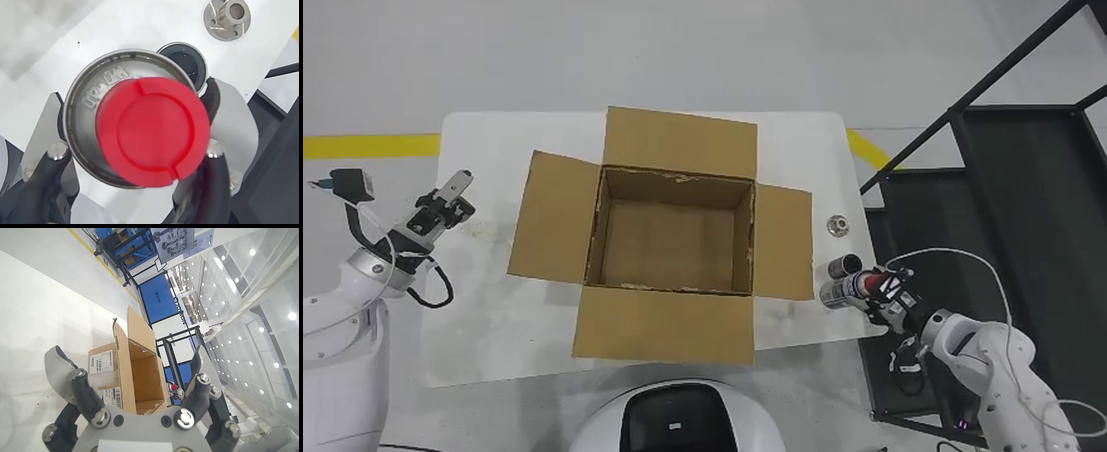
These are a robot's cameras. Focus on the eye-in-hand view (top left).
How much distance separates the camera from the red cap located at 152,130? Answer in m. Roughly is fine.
0.07 m
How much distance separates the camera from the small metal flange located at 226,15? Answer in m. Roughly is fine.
0.24 m
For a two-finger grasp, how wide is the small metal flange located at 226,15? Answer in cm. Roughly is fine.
5 cm
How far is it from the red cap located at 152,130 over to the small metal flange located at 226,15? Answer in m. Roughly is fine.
0.23 m
